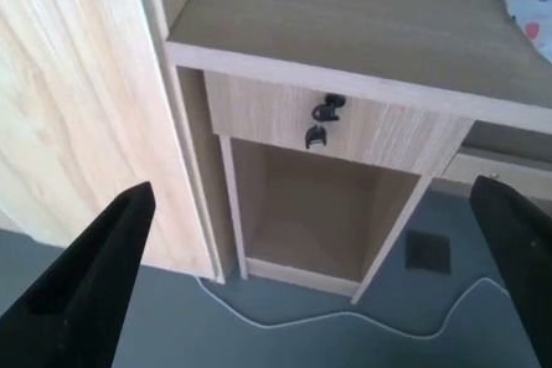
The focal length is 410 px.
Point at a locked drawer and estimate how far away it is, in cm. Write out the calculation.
Location: (395, 136)
Edges: (209, 102), (456, 148)
Apparent span = √((456 - 209)² + (148 - 102)²) = 251 px
Physical span ≈ 28.5 cm
Distance from the camera = focal length · physical span / apparent span = 410 · 28.5 / 251 = 46.6 cm
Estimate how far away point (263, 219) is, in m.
0.941
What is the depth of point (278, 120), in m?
0.471
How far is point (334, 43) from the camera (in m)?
0.397
